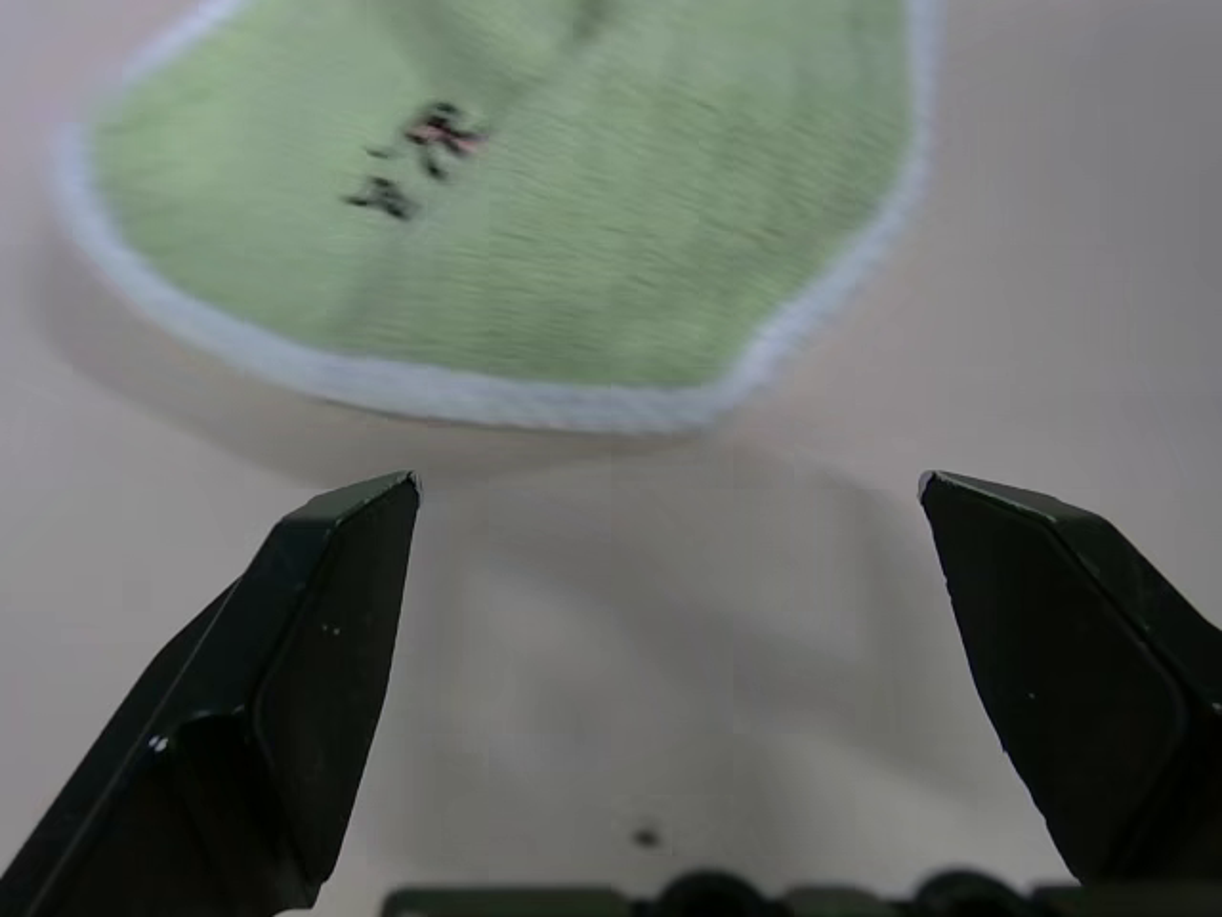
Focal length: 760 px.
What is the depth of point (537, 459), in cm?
13.9
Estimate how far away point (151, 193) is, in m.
0.185
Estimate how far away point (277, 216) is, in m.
0.176
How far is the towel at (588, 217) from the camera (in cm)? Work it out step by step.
True span ≈ 18.7 cm
Edges: (63, 217), (902, 217)
Span in the image = 902 - 63 = 839 px
Depth = focal length · true span / span in the image = 760 · 18.7 / 839 = 16.9 cm
